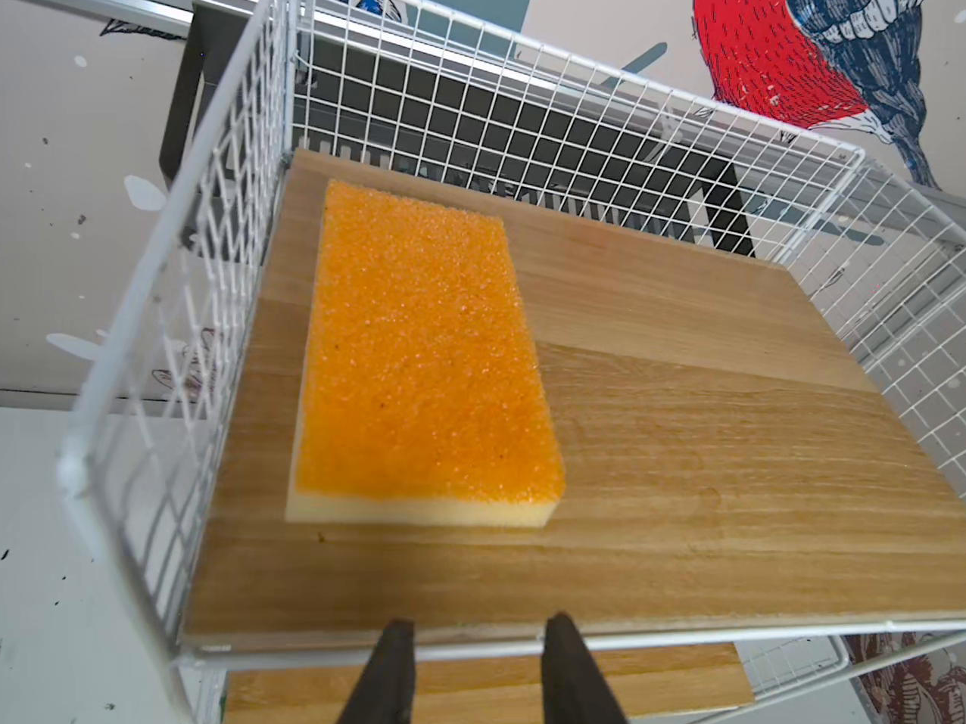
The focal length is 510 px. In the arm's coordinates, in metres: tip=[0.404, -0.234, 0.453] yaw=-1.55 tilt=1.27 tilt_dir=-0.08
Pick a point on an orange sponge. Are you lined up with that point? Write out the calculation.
Orange sponge: at (425, 366)
Spot straight below the gripper: (433, 684)
Error right in the image: about -0.012 m
Error up in the image: about 0.069 m
Image right, in the arm's axes = (cos(yaw), sin(yaw)) = (cos(-1.55), sin(-1.55)) = (0.021, -1.000)
Image up, in the arm's axes = (-sin(yaw), cos(yaw)) = (1.000, 0.021)
Move = error right * image right + error up * image up = -0.012 * (0.021, -1.000) + 0.069 * (1.000, 0.021) = (0.069, 0.013) m
New position = tip + move = (0.404, -0.234) + (0.069, 0.013) = (0.473, -0.221) m
Length of the move = sqrt(0.069^2 + 0.013^2) = 0.070 m
Lined up (within 0.02 m)? 0.070 >= 0.02, so no
